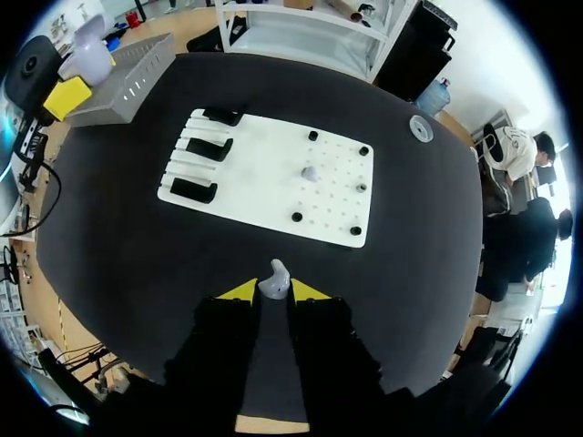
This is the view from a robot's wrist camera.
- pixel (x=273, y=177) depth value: 25.0 centimeters
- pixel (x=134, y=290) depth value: 21.4 centimeters
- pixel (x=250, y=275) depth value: 23.2 centimeters
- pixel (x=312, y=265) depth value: 23.8 centimeters
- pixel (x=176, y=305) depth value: 21.7 centimeters
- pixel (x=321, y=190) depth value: 25.1 centimeters
